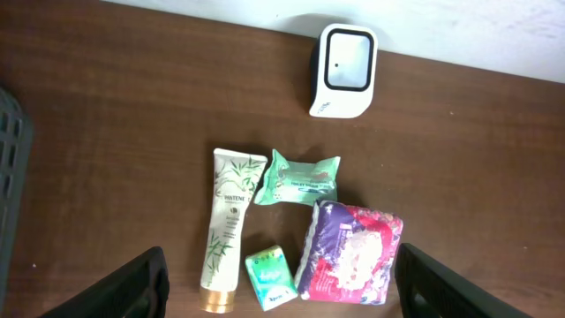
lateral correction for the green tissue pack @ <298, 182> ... Right.
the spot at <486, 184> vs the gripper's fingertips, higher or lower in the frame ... Higher.
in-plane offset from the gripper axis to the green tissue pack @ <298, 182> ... 0.9 in right, 5.4 in down.
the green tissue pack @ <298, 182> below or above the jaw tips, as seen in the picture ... Above.
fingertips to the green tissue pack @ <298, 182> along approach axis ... 11.1 in.
